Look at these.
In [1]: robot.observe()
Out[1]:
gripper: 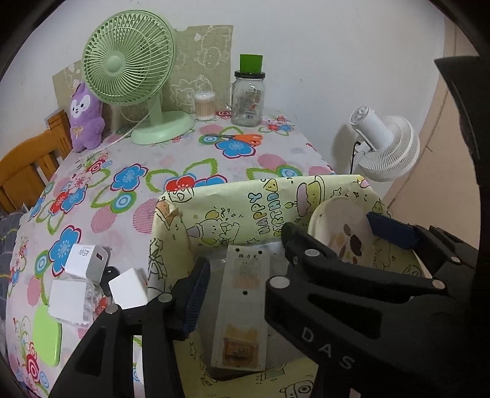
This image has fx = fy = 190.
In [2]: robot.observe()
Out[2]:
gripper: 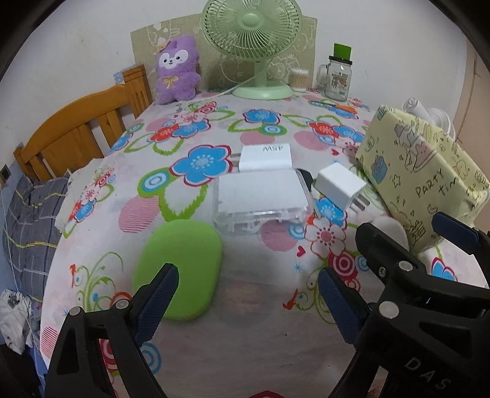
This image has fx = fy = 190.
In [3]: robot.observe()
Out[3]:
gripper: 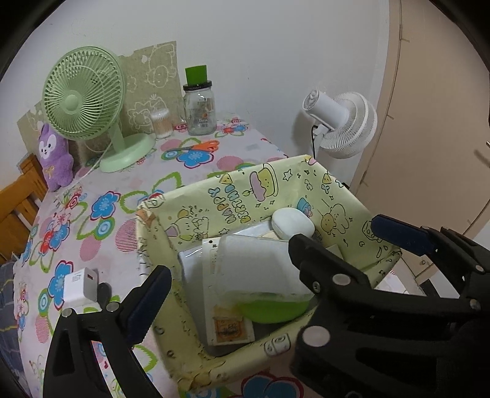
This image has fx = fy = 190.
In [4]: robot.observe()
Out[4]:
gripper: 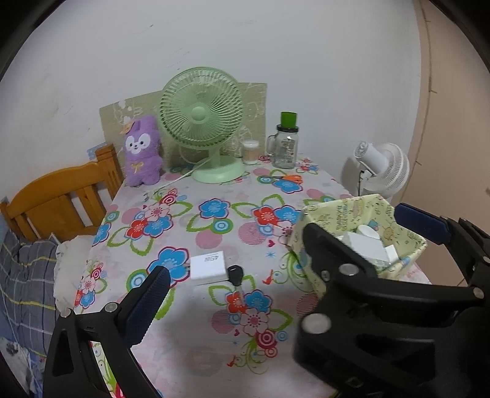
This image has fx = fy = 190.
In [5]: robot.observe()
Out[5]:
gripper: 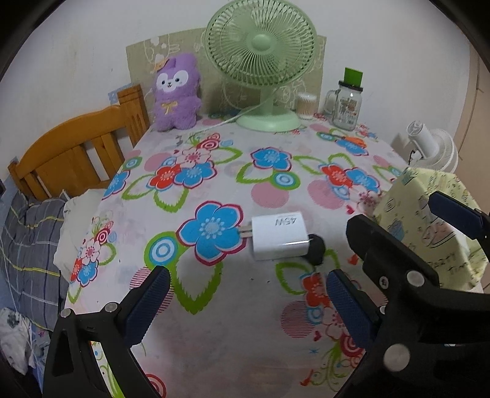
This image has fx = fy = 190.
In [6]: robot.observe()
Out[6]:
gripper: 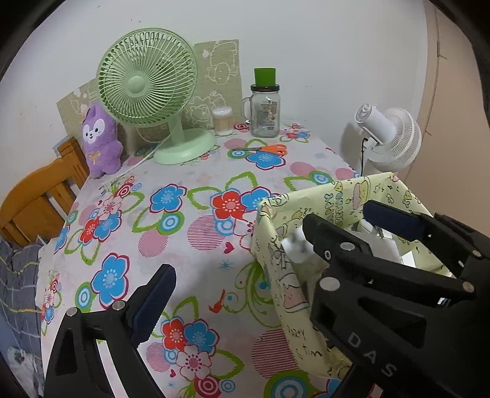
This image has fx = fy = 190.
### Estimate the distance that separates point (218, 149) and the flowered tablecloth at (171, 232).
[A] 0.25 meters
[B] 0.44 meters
A

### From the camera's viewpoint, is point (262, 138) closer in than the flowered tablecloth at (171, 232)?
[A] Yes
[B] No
B

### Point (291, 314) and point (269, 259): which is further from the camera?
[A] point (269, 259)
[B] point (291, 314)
A

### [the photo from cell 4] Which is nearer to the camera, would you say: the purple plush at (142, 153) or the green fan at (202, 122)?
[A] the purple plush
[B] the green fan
B

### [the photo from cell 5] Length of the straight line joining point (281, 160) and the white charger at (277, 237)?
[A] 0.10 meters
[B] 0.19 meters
B

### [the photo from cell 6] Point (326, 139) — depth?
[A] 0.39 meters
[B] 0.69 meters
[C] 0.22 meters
B

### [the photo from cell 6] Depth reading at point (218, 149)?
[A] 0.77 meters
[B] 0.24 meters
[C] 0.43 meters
C

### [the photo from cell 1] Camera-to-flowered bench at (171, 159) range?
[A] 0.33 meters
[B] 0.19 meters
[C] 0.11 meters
A

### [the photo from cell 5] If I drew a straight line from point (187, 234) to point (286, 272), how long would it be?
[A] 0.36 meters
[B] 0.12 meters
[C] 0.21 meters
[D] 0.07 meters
B

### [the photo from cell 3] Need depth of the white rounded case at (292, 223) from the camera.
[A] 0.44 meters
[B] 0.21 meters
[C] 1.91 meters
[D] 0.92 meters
B

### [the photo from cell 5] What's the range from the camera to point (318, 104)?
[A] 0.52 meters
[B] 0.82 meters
A

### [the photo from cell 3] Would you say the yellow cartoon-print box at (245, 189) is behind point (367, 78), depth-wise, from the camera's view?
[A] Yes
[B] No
B

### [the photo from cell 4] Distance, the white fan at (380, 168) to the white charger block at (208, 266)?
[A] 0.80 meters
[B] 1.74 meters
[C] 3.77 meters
A

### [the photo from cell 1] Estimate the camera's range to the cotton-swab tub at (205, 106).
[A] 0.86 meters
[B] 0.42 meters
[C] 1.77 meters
B

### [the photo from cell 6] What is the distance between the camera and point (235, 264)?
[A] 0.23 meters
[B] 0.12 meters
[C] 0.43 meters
A

